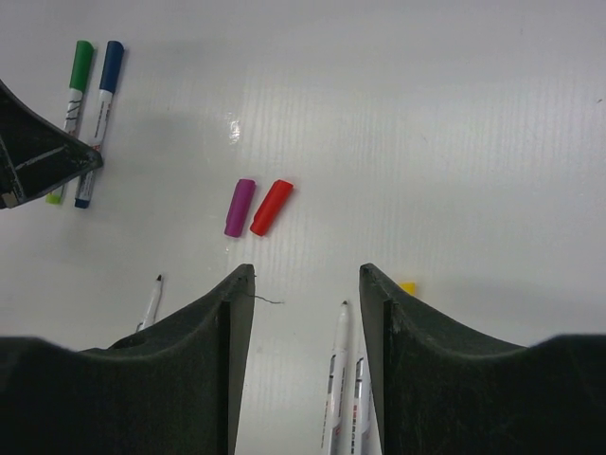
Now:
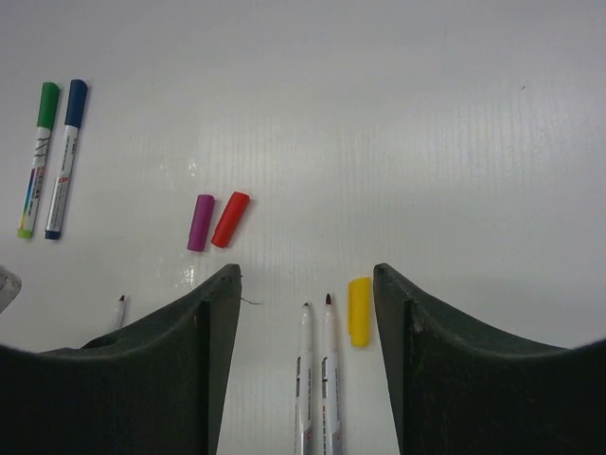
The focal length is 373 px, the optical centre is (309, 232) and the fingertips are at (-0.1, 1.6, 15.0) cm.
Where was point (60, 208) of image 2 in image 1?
[91, 176]
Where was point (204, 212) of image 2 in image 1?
[244, 198]
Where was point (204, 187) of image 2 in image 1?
[245, 170]
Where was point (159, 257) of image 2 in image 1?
[196, 238]
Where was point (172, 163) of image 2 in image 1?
[212, 140]
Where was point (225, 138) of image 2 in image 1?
[270, 118]
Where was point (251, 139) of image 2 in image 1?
[297, 122]
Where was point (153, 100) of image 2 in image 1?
[195, 70]
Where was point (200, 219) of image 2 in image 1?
[239, 205]
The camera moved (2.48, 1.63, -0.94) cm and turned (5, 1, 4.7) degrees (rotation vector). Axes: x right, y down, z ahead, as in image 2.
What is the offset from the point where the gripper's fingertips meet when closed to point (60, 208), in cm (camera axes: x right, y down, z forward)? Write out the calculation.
Match in image 1: (91, 176)
Lens distortion: small, but the shift is too small to rely on once the turn is undone
Estimated depth ≈ 31.4 cm
Right of the camera ≈ -21.3 cm
Down from the camera ≈ -2.1 cm
Offset = (right, down, depth) − fingertips = (-21.3, -2.1, 31.4) − (-0.1, 1.6, 15.0) = (-21.2, -3.7, 16.4) cm
If I closed now, would that point be between the fingertips? no
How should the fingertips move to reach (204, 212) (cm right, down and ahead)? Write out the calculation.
Match in image 1: (244, 198)
Lens distortion: small
Without the rotation = (244, 198) rotated by (-5, -1, -4.7) degrees = (236, 236)
Parallax in x = 236 − 204 = 32 px
Pixels from centre = 236 − 309 = -73 px
Depth = (focal length × move right − pixels from centre × move ahead) / parallax = (373 × 2.48 − (-73) × (-0.94)) / 32 = (925.04 − 68.62) / 32 = 856.42 / 32 = 26.8 cm
Right of the camera = (x − centre x) × depth / focal length = (204 − 309) × 26.8 / 373 = -7.5 cm
Down from the camera = (y − centre y) × depth / focal length = (212 − 232) × 26.8 / 373 = -1.4 cm
Offset = (right, down, depth) − fingertips = (-7.5, -1.4, 26.8) − (-0.1, 1.6, 15.0) = (-7.4, -3.0, 11.8) cm
If I closed now, would that point be between the fingertips? no
